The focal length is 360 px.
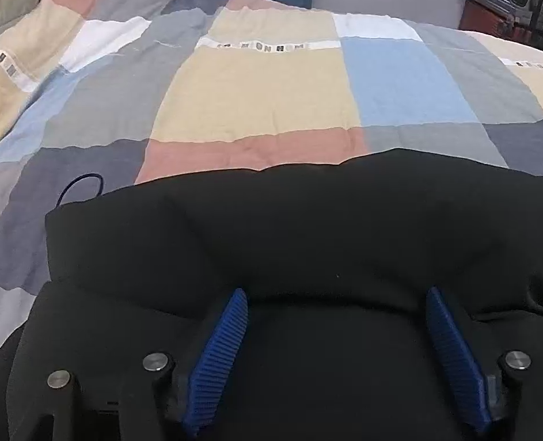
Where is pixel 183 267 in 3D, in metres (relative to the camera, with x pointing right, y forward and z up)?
(-0.032, 0.126, -0.017)

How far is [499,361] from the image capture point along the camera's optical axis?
6.5cm

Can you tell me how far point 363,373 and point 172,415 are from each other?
54 millimetres

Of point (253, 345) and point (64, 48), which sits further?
point (64, 48)

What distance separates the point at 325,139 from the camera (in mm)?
367

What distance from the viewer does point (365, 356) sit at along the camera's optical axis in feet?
0.322

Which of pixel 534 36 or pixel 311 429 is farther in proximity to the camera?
pixel 534 36

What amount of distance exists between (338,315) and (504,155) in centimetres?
35.8

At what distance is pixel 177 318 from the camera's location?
0.394ft

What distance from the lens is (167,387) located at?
0.240ft

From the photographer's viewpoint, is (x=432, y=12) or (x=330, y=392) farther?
(x=432, y=12)

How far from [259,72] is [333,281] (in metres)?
0.407

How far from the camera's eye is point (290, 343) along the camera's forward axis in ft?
0.347

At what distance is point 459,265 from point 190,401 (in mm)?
95

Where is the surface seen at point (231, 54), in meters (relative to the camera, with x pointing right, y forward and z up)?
(-0.068, 0.488, 0.244)

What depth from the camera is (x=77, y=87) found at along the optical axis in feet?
1.456

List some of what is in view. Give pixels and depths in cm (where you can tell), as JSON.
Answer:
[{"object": "thin black cord", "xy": [94, 175]}, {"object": "large black padded garment", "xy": [343, 233], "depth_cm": 11.8}, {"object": "checked bedspread", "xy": [257, 90], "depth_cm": 42.7}]

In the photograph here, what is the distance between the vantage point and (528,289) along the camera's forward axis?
4.00 inches
